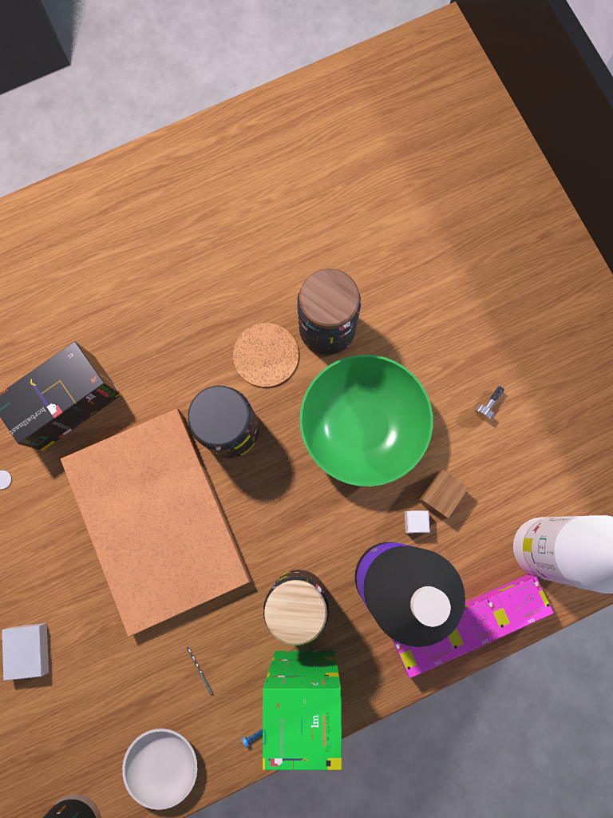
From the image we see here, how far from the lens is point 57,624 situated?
0.848 meters

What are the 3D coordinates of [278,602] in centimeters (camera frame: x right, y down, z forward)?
(-3.0, 20.3, 71.1)

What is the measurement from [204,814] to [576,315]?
4.309 ft

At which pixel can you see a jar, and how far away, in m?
(296,608), 0.710 m

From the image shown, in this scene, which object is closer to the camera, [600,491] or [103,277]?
[600,491]

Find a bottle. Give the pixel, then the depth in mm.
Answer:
(410, 593), 573 mm

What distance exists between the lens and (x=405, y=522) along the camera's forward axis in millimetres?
854

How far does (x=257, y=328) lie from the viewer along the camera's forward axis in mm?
905

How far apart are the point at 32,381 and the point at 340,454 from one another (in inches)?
15.36

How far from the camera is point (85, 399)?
0.829 m

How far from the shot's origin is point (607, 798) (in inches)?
58.73

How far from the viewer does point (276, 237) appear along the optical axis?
3.054ft

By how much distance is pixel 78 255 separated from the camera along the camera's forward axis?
93.0 centimetres

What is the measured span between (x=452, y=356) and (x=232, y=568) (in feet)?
1.295

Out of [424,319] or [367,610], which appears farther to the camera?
[424,319]

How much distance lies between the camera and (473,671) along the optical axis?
833mm

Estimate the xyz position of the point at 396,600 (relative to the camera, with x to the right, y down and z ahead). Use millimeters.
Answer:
(78, 165, 587)

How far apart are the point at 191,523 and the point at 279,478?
125 millimetres
